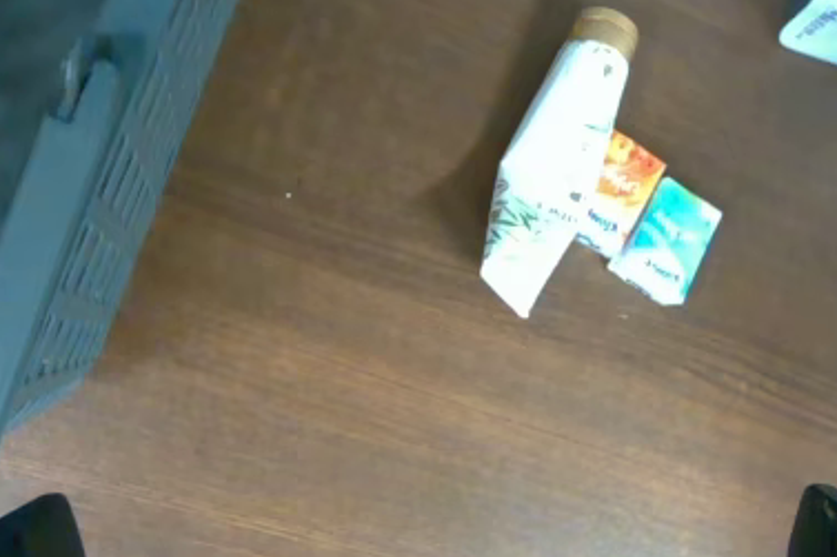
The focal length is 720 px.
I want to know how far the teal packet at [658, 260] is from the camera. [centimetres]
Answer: 48.8 centimetres.
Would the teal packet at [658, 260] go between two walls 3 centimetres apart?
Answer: No.
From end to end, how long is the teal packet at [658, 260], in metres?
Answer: 0.077 metres.
